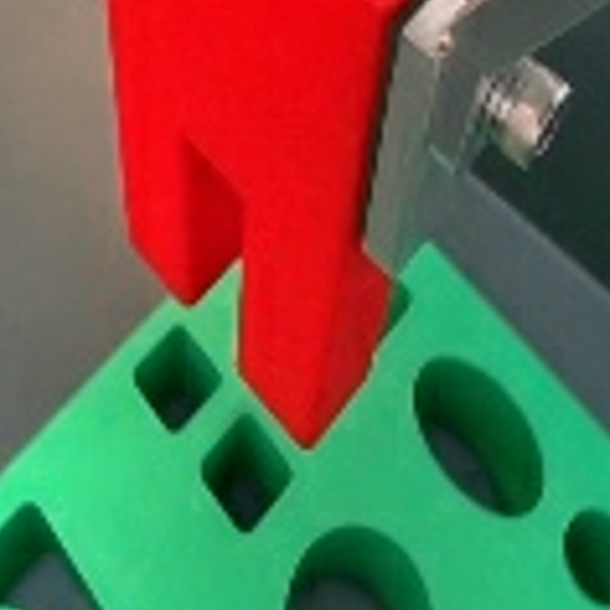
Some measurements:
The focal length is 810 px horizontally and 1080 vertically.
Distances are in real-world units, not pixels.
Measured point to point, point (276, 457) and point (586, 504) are 11.6 cm apart.
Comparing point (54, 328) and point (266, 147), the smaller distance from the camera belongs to point (266, 147).
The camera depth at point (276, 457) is 31.6 cm.
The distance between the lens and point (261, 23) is 12.3 cm.
